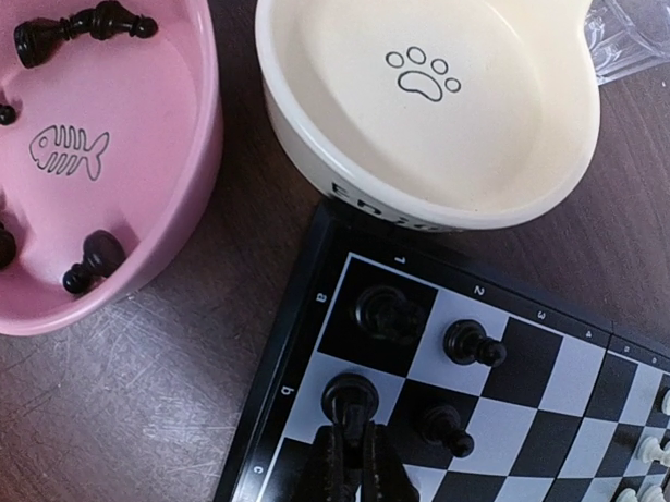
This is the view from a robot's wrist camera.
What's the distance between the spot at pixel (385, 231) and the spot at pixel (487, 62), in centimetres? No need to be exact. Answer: approximately 9 centimetres
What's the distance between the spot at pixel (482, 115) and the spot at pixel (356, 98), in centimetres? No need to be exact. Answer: approximately 5 centimetres
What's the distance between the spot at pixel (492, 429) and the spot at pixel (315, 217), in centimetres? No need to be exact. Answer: approximately 10 centimetres
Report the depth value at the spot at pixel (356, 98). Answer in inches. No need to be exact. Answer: approximately 5 inches
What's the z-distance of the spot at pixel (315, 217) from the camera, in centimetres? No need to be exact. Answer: approximately 11 centimetres
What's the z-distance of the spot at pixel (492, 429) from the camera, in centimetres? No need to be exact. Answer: approximately 12 centimetres
